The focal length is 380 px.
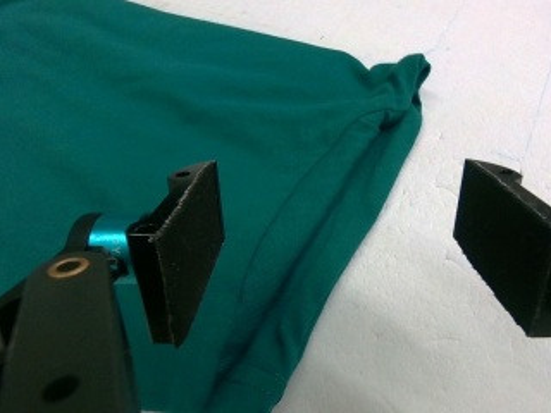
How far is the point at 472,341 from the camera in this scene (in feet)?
0.410

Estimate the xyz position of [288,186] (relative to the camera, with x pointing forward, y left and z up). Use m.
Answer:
(0.176, -0.006, 0.009)

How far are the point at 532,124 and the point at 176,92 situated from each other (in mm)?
204

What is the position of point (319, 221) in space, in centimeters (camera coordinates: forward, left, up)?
(16.1, -1.9, -0.6)

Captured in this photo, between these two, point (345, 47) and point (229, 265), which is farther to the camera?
point (345, 47)

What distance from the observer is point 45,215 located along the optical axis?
0.591ft

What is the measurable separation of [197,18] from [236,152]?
166 mm

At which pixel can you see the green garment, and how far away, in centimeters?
[117, 110], 22.6 centimeters

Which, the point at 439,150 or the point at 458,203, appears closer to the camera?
the point at 458,203

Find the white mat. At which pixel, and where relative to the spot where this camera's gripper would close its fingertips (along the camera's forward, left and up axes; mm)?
[503, 104], offset (90, -111, 65)

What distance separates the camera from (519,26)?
250 millimetres

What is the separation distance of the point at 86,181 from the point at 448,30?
0.827 feet

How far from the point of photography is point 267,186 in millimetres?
178

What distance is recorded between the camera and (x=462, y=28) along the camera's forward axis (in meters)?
0.255

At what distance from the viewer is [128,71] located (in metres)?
0.250

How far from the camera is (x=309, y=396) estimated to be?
12.2 cm

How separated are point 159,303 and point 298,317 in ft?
0.237

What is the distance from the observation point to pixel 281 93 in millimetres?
220

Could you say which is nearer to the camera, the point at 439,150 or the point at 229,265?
the point at 229,265
